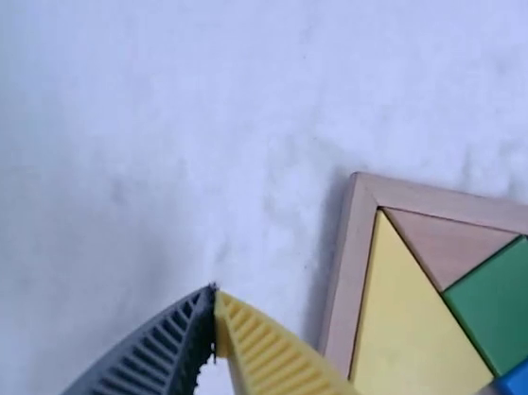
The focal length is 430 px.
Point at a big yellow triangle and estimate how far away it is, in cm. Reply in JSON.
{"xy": [418, 367], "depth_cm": 13.2}
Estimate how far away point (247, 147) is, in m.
0.137
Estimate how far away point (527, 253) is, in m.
0.133
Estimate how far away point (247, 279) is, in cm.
13.7
